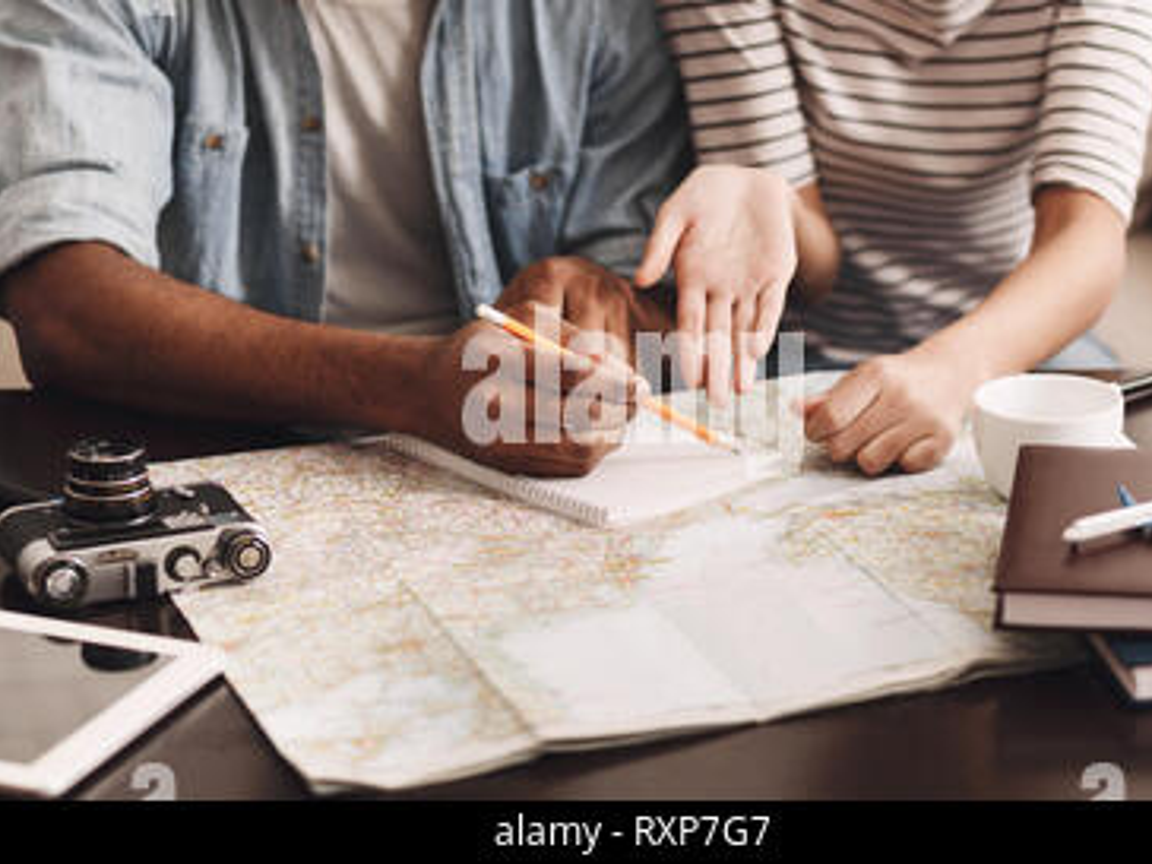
Input: closer to camera: the yellow pencil seen at column 580, row 359 or the brown hardcover book seen at column 1140, row 558? Answer in a sentence.
Output: It's the brown hardcover book.
Input: Measure how far the point at column 587, row 140 and the brown hardcover book seen at column 1140, row 558 are from each other. Round it. Tell me briefly.
Output: 0.8 m
Input: Work out how far the vintage film camera seen at column 128, row 533 is from the yellow pencil seen at column 580, row 359. Round it. Tell me briefly.
Output: Approximately 0.3 m.
Input: Distance of the vintage film camera seen at column 128, row 533 from the lens? Round it. Tell me briefly.
Output: 1.1 m, roughly.
